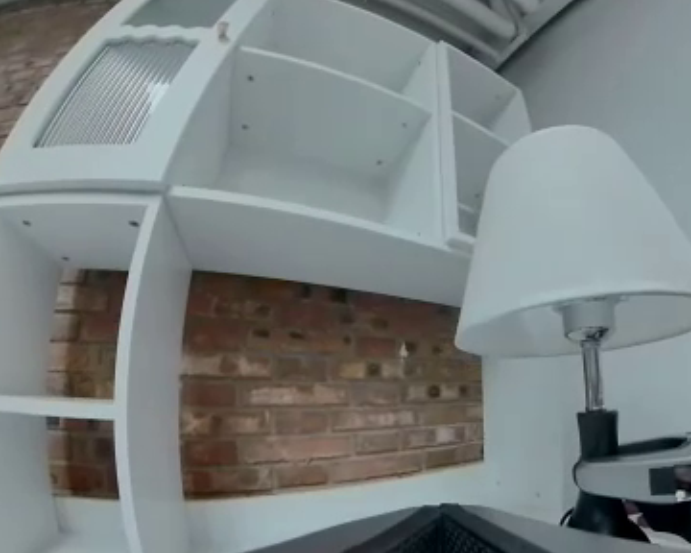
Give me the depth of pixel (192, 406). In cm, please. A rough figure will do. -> 54 cm.
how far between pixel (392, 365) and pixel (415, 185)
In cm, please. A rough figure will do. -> 41 cm.
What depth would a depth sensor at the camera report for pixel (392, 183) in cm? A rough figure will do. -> 70 cm.
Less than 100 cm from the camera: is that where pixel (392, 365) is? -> Yep.
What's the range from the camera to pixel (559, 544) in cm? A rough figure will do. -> 4 cm.
